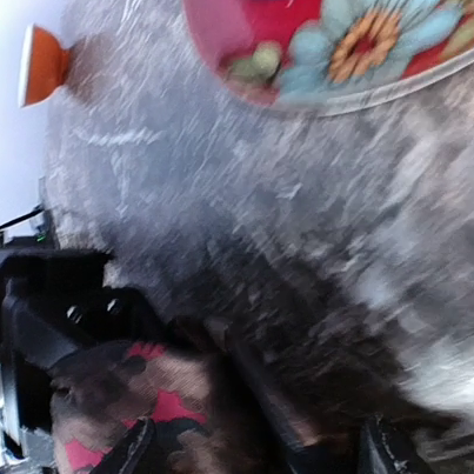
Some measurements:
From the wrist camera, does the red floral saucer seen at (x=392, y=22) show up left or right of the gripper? Right.
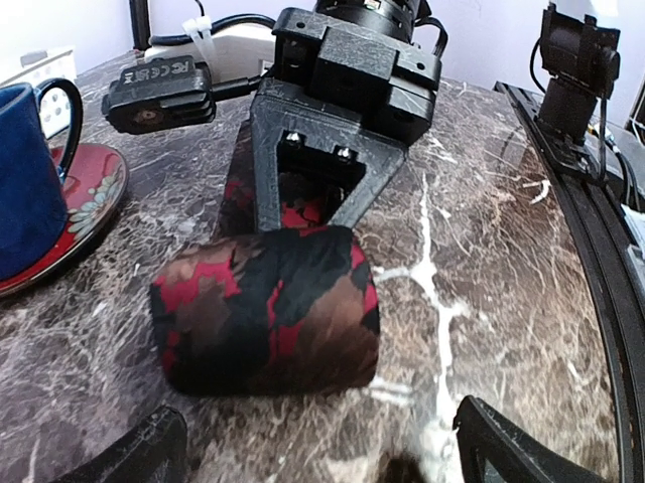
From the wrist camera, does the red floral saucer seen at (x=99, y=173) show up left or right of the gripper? Left.
